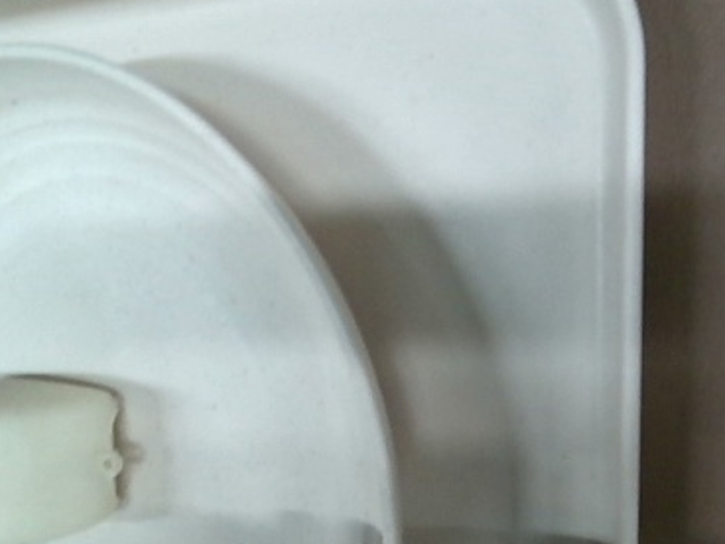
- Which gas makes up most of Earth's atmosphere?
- Nitrogen
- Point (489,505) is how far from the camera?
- Somewhere near 15.4 cm.
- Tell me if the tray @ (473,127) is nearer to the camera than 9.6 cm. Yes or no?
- No
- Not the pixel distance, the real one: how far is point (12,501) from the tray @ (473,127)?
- Best guess: 13.2 cm.
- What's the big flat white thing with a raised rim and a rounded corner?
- It's a white tray.
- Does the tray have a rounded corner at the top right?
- Yes, it's rounded.
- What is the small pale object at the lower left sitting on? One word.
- Plate
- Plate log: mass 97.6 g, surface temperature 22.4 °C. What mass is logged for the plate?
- The plate's logged mass is 97.6 g.
